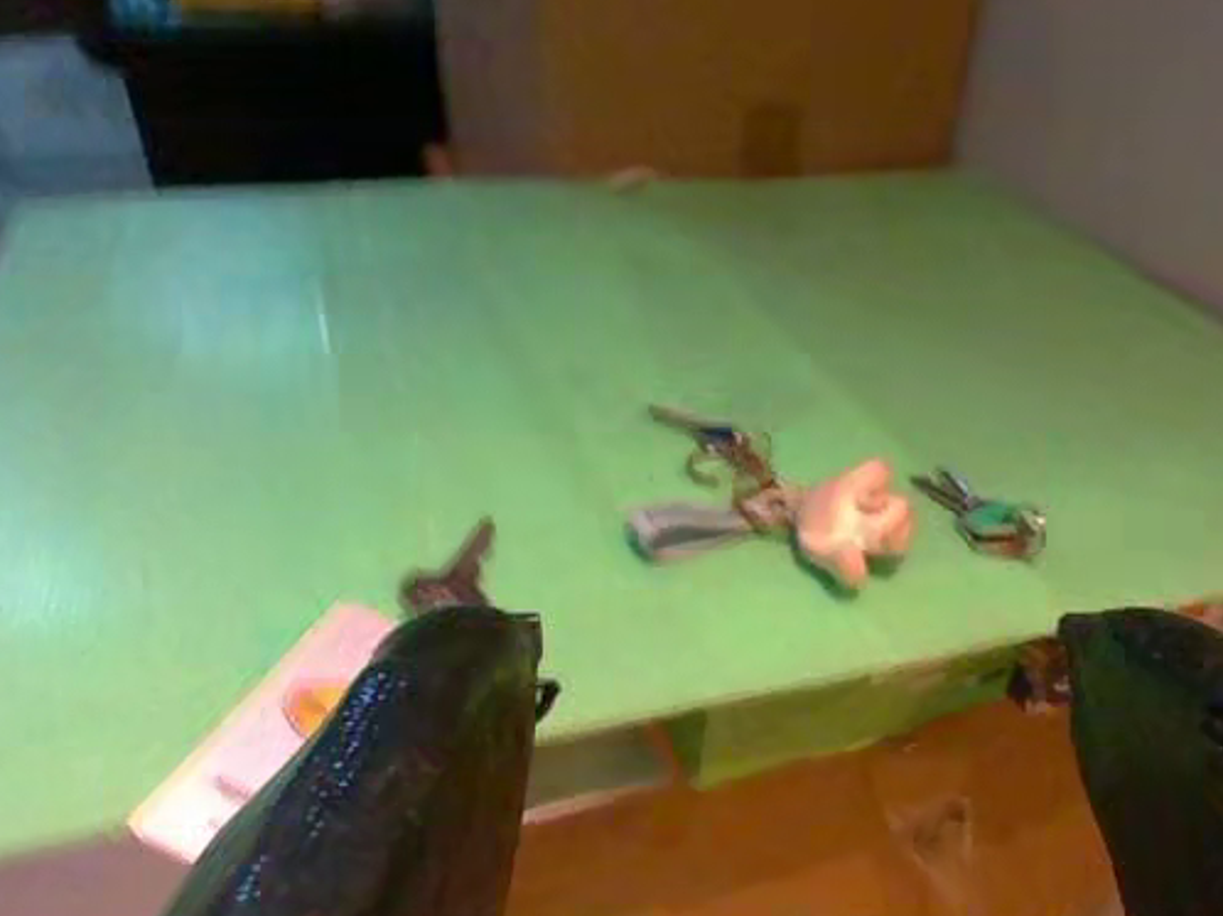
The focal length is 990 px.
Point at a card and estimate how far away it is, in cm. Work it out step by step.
Pixel: (278, 725)
Opposite edges: (151, 846), (378, 611)
Size in the image = sqrt((378 - 151)^2 + (846 - 611)^2) = 327 px
Real size ≈ 8.9 cm
Depth = focal length * real size / size in the image = 990 * 8.9 / 327 = 26.9 cm
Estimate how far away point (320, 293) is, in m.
0.483
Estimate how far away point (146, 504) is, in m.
0.336
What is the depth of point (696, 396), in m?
0.431
